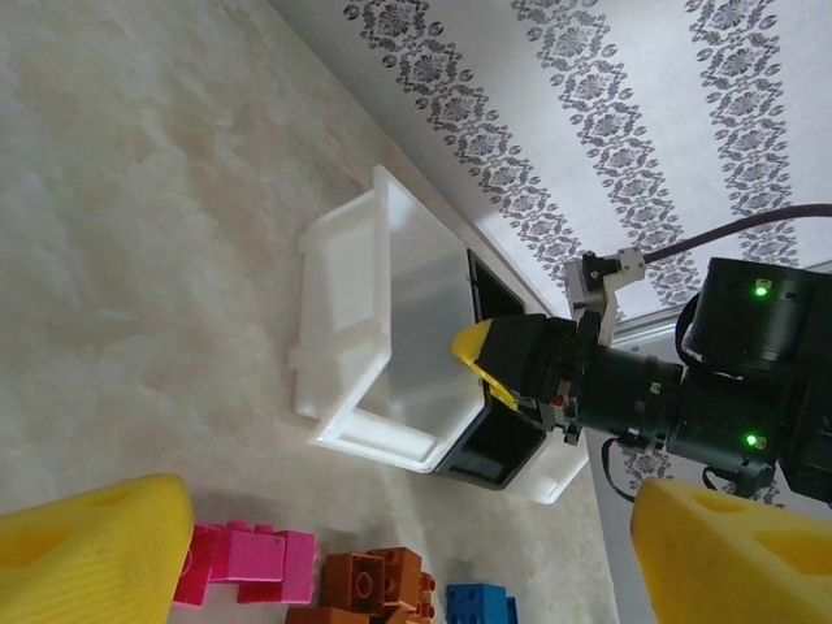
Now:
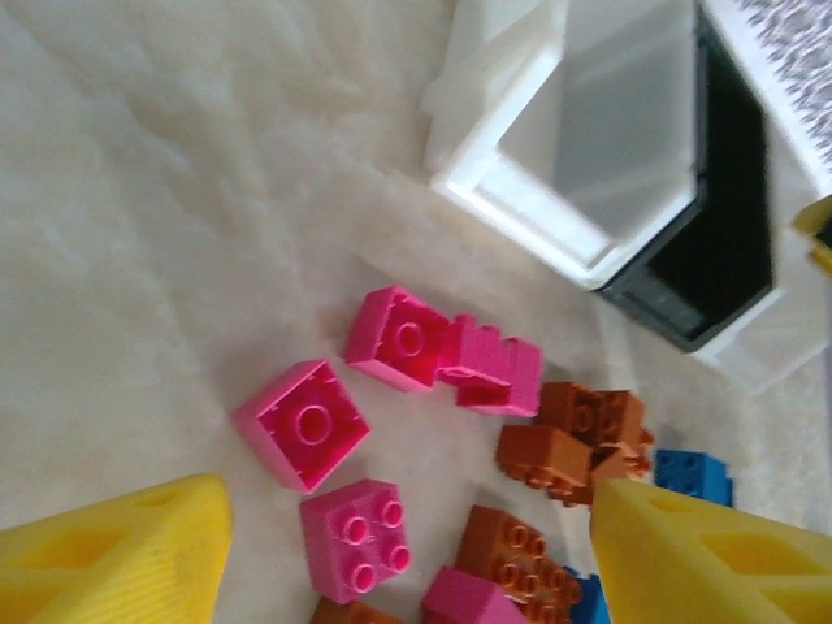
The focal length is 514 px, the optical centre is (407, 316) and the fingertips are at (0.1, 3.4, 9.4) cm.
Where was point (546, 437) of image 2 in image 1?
[327, 617]
